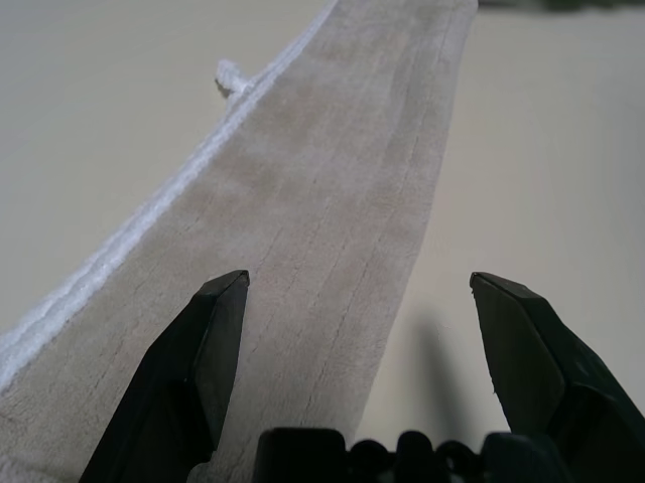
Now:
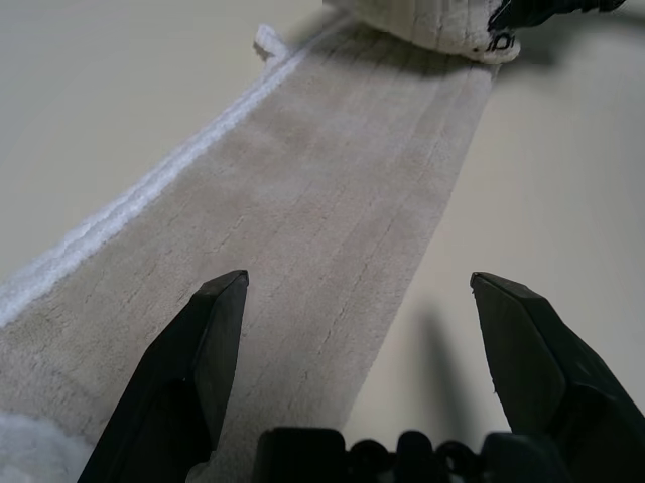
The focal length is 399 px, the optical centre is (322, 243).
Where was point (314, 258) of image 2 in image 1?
[289, 314]
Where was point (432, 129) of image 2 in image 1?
[402, 155]
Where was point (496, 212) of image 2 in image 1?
[474, 240]
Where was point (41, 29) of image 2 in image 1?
out of view
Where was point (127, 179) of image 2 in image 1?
[90, 247]
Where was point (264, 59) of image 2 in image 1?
[225, 96]
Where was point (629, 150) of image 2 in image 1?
[604, 155]
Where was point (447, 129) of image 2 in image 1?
[417, 153]
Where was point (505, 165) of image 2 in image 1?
[479, 186]
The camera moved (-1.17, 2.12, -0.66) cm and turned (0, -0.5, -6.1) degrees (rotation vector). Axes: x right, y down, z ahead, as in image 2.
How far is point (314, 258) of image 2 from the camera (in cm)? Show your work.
In image 1: (289, 314)
Lens distortion: small
Without the rotation = (289, 314) rotated by (0, 0.5, 6.1) degrees = (285, 310)
Shift in y = 310 − 258 = 52 px
Pixels from centre = 310 − 243 = 67 px
Depth = (focal length × move down − pixels from centre × move ahead) / shift = (399 × 2.12 − 67 × (-0.66)) / 52 = (845.88 − (-44.22)) / 52 = 890.1 / 52 = 17.1 cm
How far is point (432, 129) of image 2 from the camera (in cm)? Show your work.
In image 1: (402, 155)
Lens distortion: small
Without the rotation = (402, 155) rotated by (0, 0.5, 6.1) degrees = (415, 164)
Shift in y = 164 − 129 = 35 px
Pixels from centre = 164 − 243 = -79 px
Depth = (focal length × move down − pixels from centre × move ahead) / shift = (399 × 2.12 − (-79) × (-0.66)) / 35 = (845.88 − 52.14) / 35 = 793.74 / 35 = 22.7 cm
